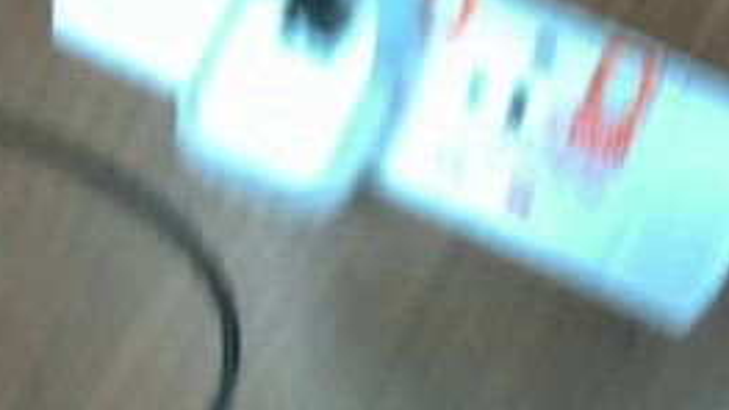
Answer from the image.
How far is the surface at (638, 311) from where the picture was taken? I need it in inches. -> Around 10.7in
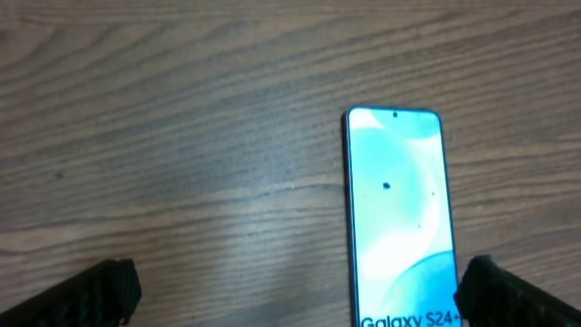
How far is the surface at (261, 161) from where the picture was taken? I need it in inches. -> Around 8.5in
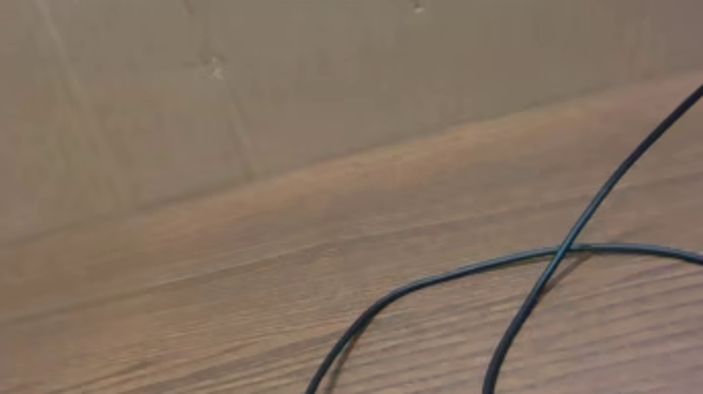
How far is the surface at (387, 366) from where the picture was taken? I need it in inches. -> Around 14.7in
